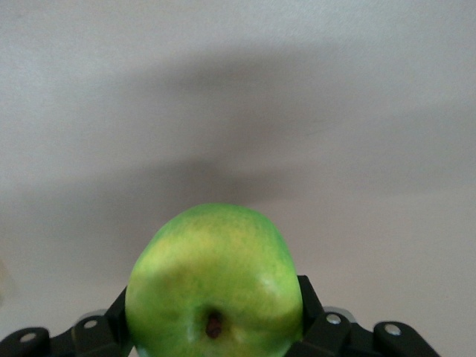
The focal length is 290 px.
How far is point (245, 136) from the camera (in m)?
0.28
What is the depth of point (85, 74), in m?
0.27
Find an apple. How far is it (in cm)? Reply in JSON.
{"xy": [213, 291], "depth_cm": 11.0}
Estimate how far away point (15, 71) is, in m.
0.28
